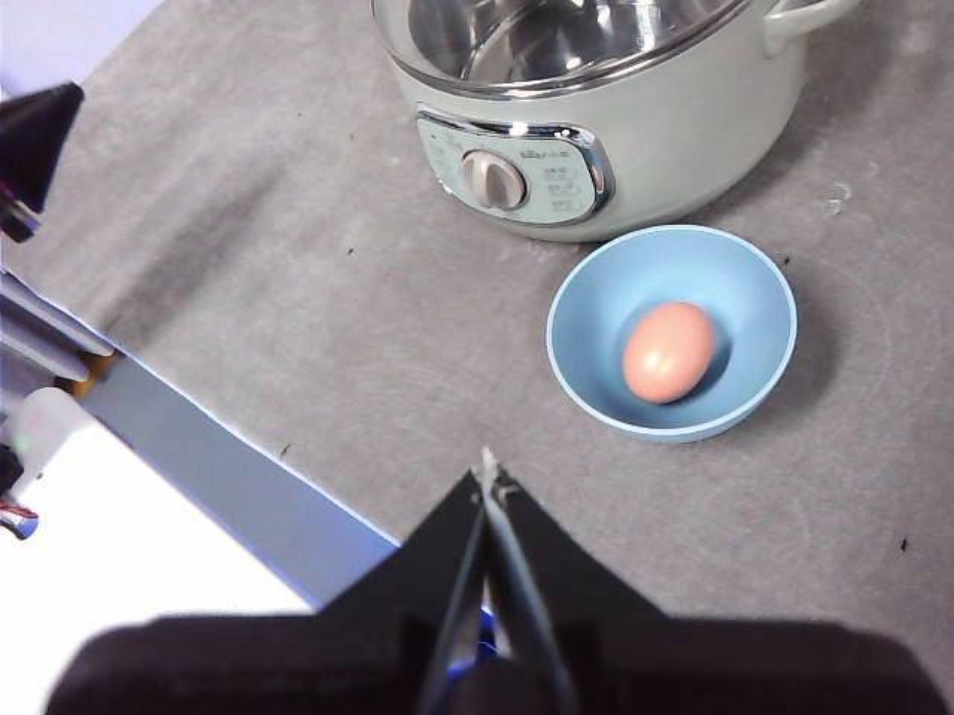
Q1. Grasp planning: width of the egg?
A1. 4.1 centimeters

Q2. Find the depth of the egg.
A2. 34.4 centimeters

